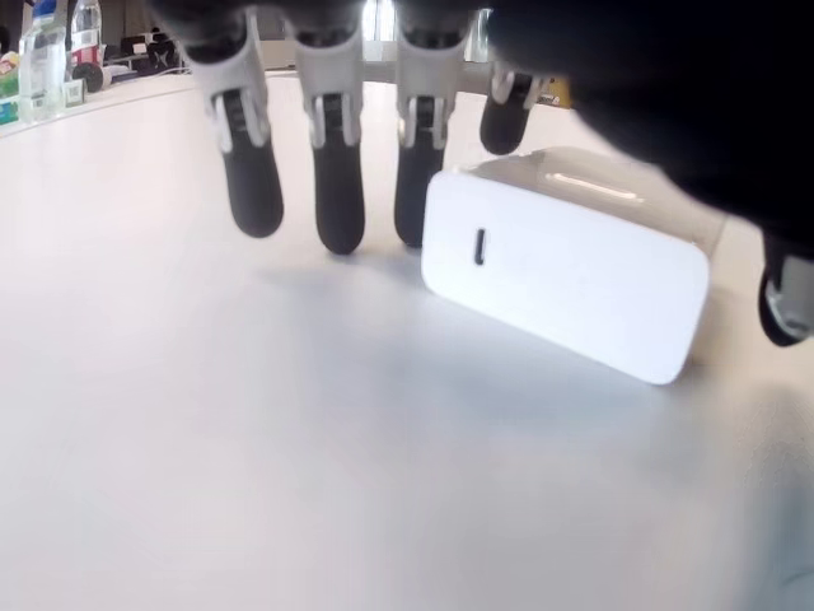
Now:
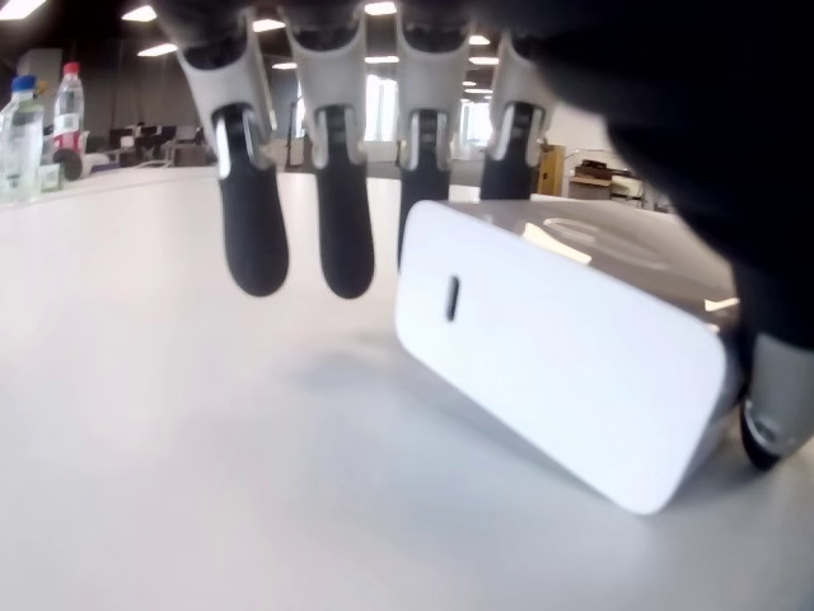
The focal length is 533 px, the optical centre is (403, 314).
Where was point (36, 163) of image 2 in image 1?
[59, 81]
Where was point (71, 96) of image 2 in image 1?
[88, 13]
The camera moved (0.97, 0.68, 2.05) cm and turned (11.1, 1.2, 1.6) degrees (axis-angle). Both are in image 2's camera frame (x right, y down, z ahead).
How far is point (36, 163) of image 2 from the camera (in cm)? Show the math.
Match in image 1: (59, 81)
Lens distortion: too large to triangulate
Depth ~ 48.3 cm
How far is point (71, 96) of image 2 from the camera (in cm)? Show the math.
Match in image 1: (88, 13)
Lens distortion: too large to triangulate
Depth ~ 84.3 cm
